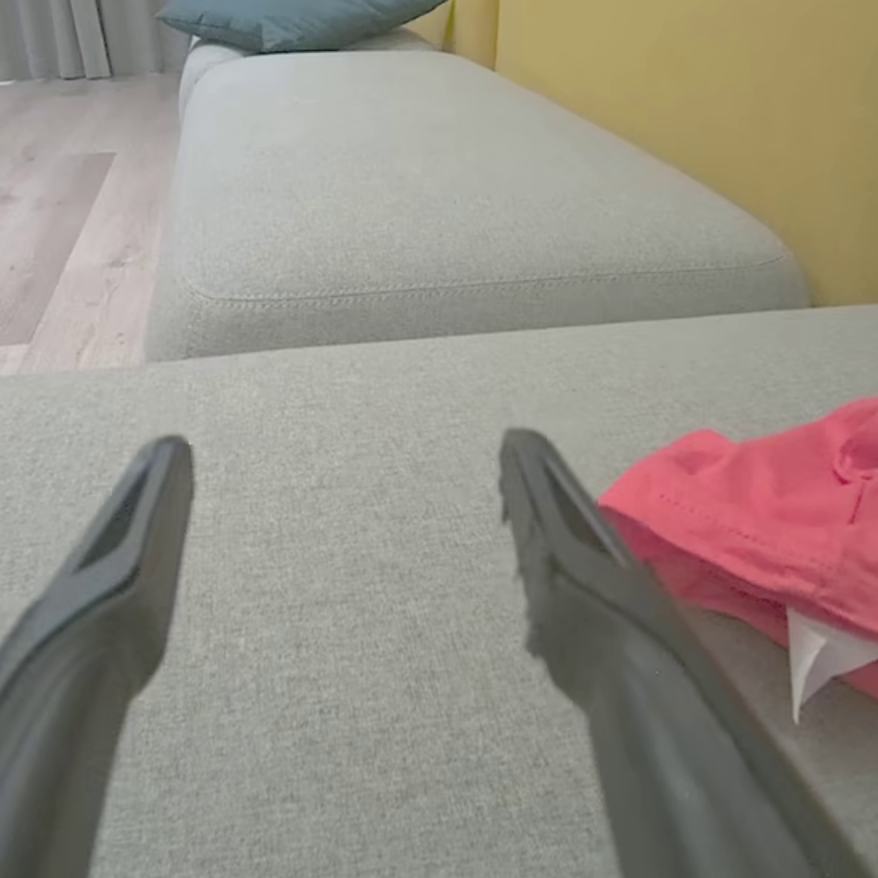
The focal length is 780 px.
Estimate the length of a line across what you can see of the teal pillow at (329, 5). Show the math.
Actual span ≈ 64.9 cm
Edge pixels: (160, 13), (446, 0)
Span in the image = sqrt((446 - 160)^2 + (13 - 0)^2) = 286 px
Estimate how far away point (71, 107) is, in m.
2.920
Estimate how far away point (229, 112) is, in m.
1.059
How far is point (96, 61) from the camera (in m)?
3.451
